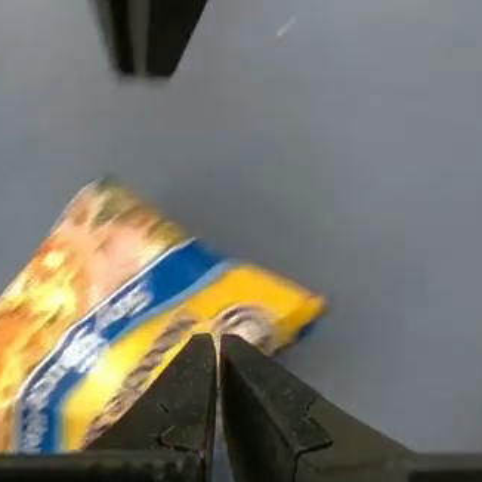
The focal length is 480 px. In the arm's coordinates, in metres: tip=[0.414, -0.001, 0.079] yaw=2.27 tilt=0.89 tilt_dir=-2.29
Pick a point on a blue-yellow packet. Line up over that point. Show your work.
Blue-yellow packet: pixel (124, 287)
Spot straight below the gripper: (242, 427)
Gap right in the picture ≈ -0.036 m
Gap up in the picture ≈ 0.042 m
Picture right, in the arm's axes = (cos(yaw), sin(yaw)) = (cos(2.27), sin(2.27)) = (-0.644, 0.765)
Picture up, in the arm's axes = (-sin(yaw), cos(yaw)) = (-0.765, -0.644)
Move = gap right × picture right + gap up × picture up = -0.036 × (-0.644, 0.765) + 0.042 × (-0.765, -0.644) = (-0.009, -0.055) m
New position = tip + move = (0.414, -0.001) + (-0.009, -0.055) = (0.405, -0.056) m
Distance to move = √((-0.009)² + (-0.055)²) = 0.056 m
Lined up before the move (within 0.02 m)? 0.056 ≥ 0.02, so no
